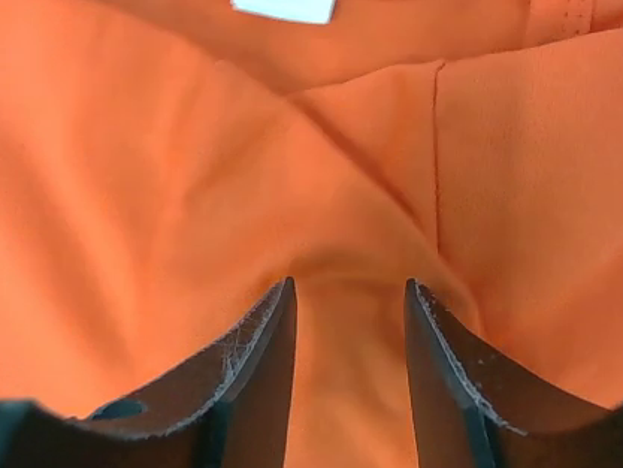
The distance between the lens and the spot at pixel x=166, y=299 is 6.3 in.
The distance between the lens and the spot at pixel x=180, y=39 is 6.0 in.
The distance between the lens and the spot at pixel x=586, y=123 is 5.3 in.
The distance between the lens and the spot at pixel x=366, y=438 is 6.3 in.
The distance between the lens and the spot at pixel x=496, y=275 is 5.8 in.
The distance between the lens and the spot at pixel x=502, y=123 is 5.5 in.
